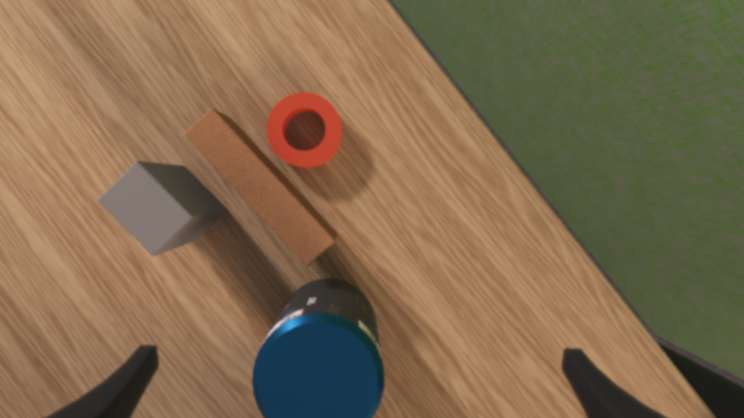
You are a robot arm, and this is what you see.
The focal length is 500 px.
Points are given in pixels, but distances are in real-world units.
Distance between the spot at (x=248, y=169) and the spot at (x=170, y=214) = 6 cm
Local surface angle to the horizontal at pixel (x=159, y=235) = 0 degrees
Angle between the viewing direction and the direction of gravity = 4 degrees
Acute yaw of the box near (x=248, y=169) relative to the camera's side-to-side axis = 47 degrees
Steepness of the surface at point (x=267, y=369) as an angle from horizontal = 0 degrees
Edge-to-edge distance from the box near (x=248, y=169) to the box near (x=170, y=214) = 2 cm
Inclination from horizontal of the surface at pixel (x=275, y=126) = 0 degrees
